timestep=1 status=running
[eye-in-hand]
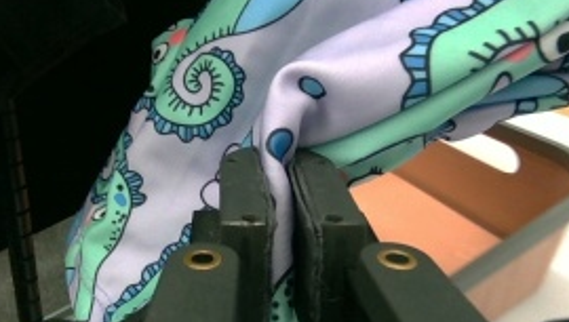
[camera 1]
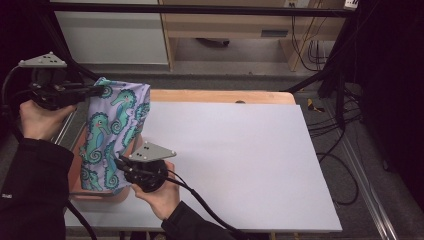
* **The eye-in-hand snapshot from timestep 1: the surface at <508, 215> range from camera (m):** 0.340
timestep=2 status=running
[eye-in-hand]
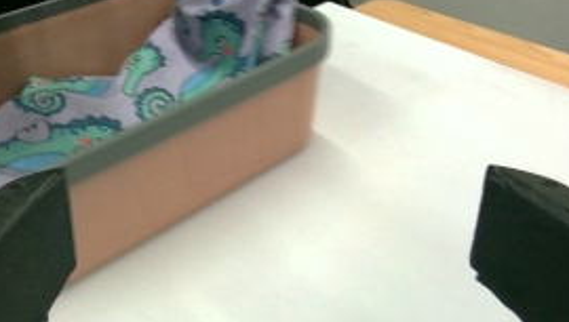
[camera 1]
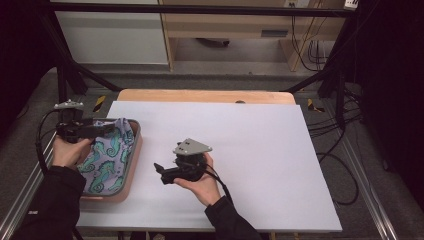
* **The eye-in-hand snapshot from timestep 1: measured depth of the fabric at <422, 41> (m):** 0.099
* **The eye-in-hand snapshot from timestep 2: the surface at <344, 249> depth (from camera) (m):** 0.266
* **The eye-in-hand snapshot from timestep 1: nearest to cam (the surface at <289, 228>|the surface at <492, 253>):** surface at <289, 228>
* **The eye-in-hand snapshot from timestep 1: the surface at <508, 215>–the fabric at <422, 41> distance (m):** 0.280
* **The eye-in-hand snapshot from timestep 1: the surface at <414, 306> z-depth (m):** 0.063
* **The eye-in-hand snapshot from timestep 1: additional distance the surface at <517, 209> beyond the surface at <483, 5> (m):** 0.234
